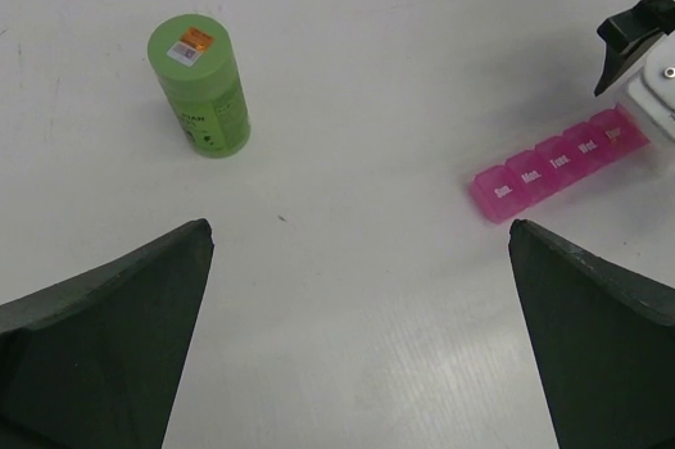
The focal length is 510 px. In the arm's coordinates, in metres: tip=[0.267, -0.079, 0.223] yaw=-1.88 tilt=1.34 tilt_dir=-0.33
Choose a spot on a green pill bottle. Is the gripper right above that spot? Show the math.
Green pill bottle: at (191, 59)
Spot straight below the gripper: (336, 334)
Offset right in the picture ≈ -0.092 m
Offset up in the picture ≈ 0.140 m
Picture right, in the arm's axes = (cos(yaw), sin(yaw)) = (cos(-1.88), sin(-1.88)) = (-0.304, -0.953)
Picture up, in the arm's axes = (-sin(yaw), cos(yaw)) = (0.953, -0.304)
Move = offset right × picture right + offset up × picture up = -0.092 × (-0.304, -0.953) + 0.140 × (0.953, -0.304) = (0.161, 0.045) m
New position = tip + move = (0.267, -0.079) + (0.161, 0.045) = (0.428, -0.034) m
Distance to move = √(0.161² + 0.045²) = 0.167 m
Lined up (within 0.02 m)? 0.167 ≥ 0.02, so no
